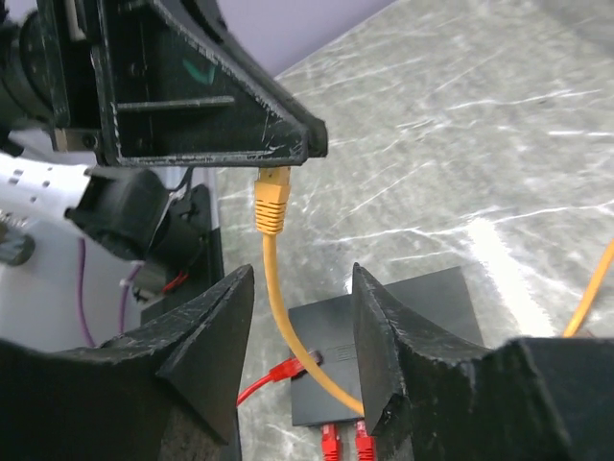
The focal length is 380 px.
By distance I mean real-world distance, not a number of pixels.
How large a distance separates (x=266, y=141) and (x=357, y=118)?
33.6cm

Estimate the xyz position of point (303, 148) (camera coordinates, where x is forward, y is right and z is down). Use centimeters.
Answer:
(14.2, -0.4, -3.0)

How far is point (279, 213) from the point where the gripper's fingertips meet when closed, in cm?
2.9

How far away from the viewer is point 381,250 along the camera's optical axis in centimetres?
36.5

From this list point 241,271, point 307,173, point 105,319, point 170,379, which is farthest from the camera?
point 105,319

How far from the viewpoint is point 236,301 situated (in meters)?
0.116

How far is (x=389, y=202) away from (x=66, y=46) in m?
0.298

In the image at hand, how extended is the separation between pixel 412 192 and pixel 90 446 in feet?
1.173

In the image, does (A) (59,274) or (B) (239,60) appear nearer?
(B) (239,60)

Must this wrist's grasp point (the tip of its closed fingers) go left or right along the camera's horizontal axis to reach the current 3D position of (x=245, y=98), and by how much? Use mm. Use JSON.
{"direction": "left", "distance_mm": 21}

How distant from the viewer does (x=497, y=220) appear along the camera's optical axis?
1.069ft

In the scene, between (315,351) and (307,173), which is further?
(307,173)

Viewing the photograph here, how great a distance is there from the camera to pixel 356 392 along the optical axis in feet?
0.954

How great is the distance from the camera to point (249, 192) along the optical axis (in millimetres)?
490

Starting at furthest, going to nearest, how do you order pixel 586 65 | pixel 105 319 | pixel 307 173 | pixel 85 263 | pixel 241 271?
pixel 85 263, pixel 105 319, pixel 307 173, pixel 586 65, pixel 241 271

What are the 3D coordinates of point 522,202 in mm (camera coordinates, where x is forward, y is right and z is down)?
(322, 179, -23)

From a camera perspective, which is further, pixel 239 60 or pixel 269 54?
pixel 269 54

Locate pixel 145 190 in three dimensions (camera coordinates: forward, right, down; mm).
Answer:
(379, -170, -38)

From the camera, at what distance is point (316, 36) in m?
0.592

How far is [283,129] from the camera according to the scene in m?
0.142

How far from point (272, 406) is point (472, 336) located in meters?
0.189

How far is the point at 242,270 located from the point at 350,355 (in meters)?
0.199

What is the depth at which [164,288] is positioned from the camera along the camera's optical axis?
464mm

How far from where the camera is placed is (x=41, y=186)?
36.1 centimetres

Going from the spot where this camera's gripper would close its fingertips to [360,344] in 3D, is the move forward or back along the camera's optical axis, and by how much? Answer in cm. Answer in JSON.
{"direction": "back", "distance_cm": 3.0}

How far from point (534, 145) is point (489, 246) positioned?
0.348ft

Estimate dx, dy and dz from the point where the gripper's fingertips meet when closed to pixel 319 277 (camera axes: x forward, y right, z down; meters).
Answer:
(0.234, 0.011, 0.031)
